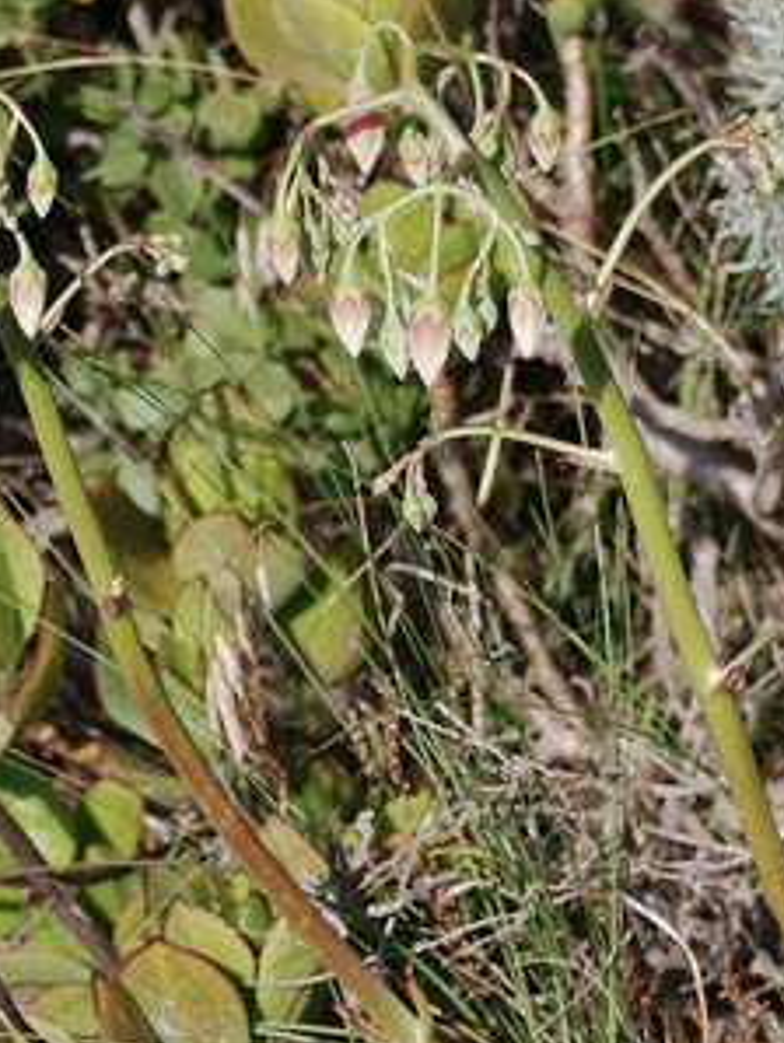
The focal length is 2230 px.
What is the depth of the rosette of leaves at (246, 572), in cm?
230.5
